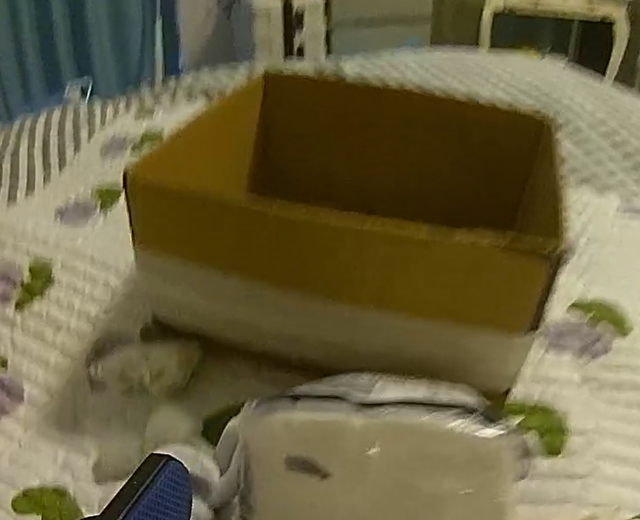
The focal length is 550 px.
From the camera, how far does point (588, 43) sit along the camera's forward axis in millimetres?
2249

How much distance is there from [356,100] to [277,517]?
0.312 metres

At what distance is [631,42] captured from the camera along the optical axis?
2.087 m

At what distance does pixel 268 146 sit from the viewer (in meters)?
0.432

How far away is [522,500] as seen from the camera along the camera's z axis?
0.230m

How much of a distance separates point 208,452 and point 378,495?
5.14 inches

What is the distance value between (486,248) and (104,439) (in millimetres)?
228

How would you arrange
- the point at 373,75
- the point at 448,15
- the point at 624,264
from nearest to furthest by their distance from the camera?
the point at 624,264 < the point at 373,75 < the point at 448,15

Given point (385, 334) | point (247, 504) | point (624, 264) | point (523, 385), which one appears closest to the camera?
point (247, 504)

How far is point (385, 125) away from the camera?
0.396 meters

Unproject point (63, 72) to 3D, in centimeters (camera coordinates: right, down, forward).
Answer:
(-110.0, -78.4, 202.4)

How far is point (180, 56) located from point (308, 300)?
6.970 ft

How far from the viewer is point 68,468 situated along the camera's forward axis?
0.267 m

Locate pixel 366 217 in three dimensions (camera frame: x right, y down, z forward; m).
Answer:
(0.037, -0.034, 0.440)

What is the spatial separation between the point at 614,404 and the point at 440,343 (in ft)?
0.382

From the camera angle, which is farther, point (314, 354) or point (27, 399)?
point (27, 399)

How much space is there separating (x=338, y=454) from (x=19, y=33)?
2.354 metres

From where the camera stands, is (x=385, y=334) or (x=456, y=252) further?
(x=385, y=334)

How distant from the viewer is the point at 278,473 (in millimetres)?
153

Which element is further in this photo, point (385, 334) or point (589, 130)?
point (589, 130)

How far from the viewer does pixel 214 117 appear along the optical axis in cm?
34.1

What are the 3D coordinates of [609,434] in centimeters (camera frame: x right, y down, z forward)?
(15.4, 9.4, 25.4)

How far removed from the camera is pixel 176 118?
0.562 m
